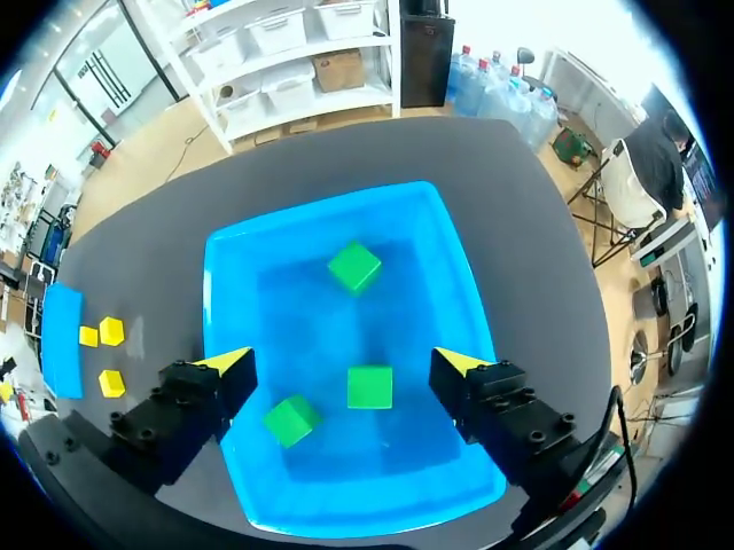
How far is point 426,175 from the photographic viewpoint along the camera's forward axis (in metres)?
0.24

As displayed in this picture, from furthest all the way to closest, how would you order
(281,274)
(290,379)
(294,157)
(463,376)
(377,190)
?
(294,157)
(281,274)
(290,379)
(377,190)
(463,376)

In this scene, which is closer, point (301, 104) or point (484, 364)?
point (484, 364)

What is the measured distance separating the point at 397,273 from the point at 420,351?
2.70 inches

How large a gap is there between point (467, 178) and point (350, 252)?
0.17 metres

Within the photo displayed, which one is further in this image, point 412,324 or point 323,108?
point 323,108

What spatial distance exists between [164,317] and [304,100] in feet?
4.38

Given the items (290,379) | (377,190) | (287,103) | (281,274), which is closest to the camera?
(377,190)

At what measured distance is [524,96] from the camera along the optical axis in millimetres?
767

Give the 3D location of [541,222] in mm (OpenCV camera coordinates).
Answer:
(217, -52, 213)

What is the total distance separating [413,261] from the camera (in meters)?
0.21

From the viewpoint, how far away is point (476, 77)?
91.2cm

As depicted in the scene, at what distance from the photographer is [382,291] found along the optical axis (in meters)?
0.20

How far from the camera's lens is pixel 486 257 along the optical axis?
8.13 inches

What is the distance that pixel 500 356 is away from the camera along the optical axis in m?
0.17

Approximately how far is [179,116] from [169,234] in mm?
2935

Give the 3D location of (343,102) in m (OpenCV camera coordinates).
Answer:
(-0.053, -0.963, 1.173)

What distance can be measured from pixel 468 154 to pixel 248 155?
29.2 centimetres

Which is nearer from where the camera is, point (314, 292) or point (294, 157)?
point (314, 292)

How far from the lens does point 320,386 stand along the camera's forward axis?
7.14 inches

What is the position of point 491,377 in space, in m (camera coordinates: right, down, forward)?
(0.047, 0.037, 0.066)

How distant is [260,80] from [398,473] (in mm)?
1621

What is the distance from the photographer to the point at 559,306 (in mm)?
180
